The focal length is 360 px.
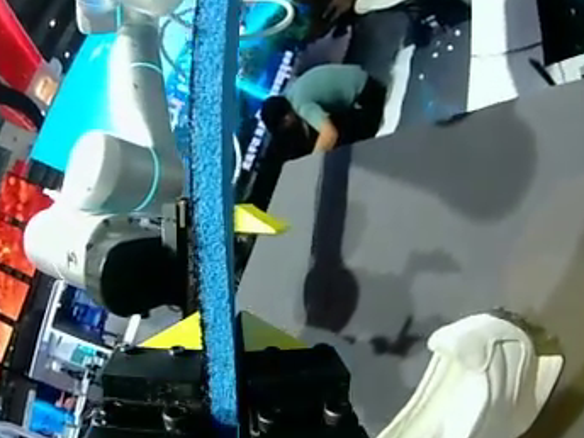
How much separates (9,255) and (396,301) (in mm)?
7114

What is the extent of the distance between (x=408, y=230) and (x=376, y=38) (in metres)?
2.413

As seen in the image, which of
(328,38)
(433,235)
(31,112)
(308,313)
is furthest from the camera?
(31,112)

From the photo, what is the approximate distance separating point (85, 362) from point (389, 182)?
6585 millimetres

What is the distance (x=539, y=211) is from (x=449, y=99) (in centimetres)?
147.3

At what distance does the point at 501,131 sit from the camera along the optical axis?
0.362 m

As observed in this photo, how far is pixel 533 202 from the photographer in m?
0.300

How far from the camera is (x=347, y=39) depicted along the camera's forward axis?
9.299 feet

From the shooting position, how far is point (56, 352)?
5.081 metres

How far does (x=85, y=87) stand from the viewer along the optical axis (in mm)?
1827

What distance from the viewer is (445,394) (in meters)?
0.241

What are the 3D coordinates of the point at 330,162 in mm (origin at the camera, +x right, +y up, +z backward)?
(82, 120, -758)

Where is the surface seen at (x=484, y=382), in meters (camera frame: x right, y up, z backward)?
(0.131, -0.111, -0.197)

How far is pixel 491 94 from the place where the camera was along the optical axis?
64.8 cm

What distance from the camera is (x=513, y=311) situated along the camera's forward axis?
286 millimetres

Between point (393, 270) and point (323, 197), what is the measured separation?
11.58 inches

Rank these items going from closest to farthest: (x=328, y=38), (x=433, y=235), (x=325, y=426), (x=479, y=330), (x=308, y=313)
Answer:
(x=325, y=426) → (x=479, y=330) → (x=433, y=235) → (x=308, y=313) → (x=328, y=38)

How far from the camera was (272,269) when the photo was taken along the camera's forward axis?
0.829 metres

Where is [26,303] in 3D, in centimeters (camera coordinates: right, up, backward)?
(-481.7, -173.5, -523.2)

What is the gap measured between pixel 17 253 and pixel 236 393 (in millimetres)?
7205

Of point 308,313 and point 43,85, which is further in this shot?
point 43,85

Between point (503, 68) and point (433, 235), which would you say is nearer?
point (433, 235)

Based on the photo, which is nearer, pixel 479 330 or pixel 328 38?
pixel 479 330
